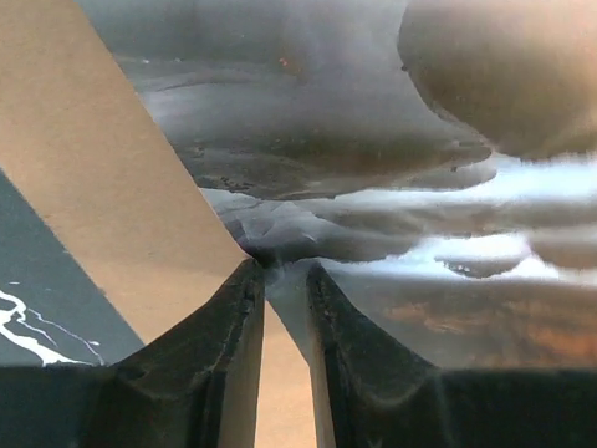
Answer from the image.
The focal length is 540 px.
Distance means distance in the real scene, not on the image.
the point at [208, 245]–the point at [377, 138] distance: 5.6 centimetres
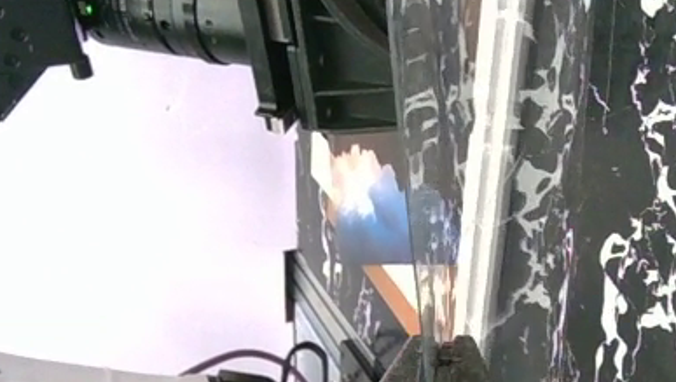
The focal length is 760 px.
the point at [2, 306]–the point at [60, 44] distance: 52.8 centimetres
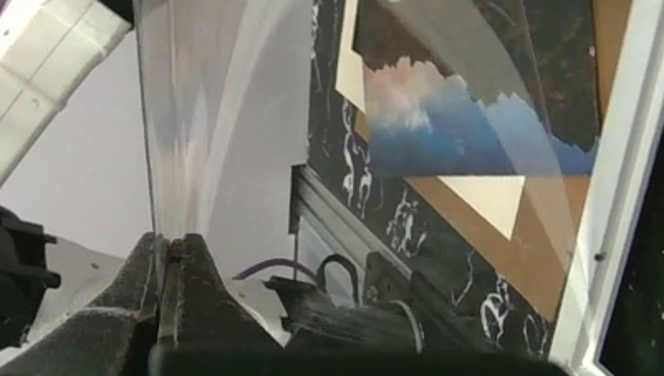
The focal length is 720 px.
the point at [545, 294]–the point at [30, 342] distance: 33.6 centimetres
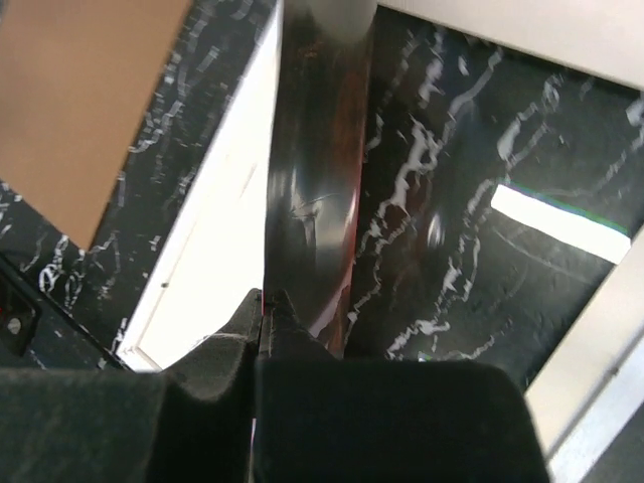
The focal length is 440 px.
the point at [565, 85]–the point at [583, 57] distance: 1.8 centimetres
